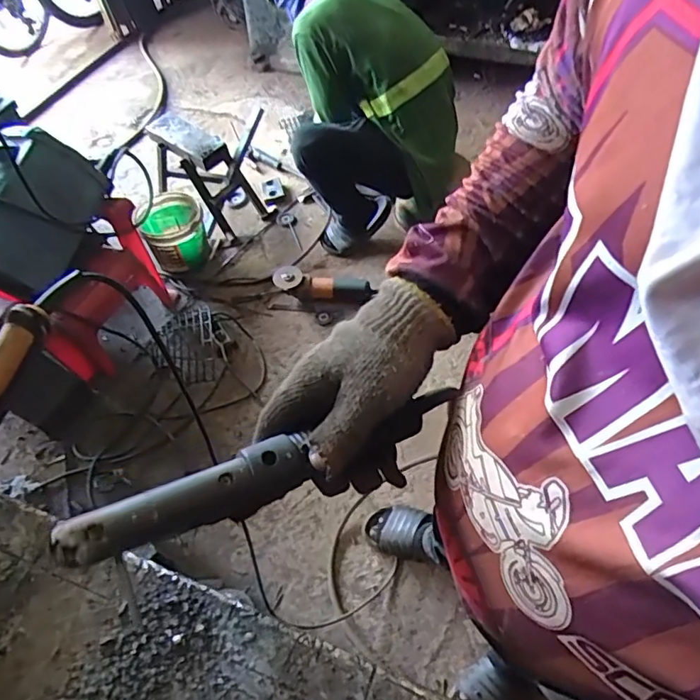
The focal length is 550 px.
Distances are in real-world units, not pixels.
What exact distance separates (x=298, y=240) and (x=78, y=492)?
0.943 meters

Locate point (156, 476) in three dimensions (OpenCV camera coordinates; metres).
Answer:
(-0.483, 0.314, 1.379)

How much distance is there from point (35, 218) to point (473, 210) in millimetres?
1227

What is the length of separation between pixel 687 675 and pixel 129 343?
150.8 centimetres

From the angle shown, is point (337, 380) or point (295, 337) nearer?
point (337, 380)

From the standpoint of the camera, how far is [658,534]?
0.722ft

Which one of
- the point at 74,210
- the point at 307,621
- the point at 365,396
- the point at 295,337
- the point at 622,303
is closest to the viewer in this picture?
the point at 622,303

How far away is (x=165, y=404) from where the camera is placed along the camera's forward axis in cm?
148.0

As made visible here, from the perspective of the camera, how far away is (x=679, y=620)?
22.2 cm

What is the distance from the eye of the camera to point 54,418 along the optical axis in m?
1.402

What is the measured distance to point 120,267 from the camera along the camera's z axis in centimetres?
153.5

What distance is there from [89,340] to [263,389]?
0.475m

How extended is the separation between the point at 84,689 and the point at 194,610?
78 millimetres

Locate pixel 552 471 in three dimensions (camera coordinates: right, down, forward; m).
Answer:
(0.094, 0.056, 0.254)

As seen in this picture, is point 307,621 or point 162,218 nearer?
point 307,621

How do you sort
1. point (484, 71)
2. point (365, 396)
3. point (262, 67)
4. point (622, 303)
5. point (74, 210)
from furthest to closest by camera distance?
point (262, 67)
point (484, 71)
point (74, 210)
point (365, 396)
point (622, 303)

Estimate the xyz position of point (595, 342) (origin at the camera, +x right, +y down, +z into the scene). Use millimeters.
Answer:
(110, -3, 243)

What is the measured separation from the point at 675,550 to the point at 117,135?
2291 millimetres

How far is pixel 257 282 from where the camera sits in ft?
5.428

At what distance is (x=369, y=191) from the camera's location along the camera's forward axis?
5.179ft

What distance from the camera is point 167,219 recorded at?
1647 mm

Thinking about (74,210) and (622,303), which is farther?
(74,210)

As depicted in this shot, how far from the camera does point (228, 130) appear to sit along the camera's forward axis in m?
2.058
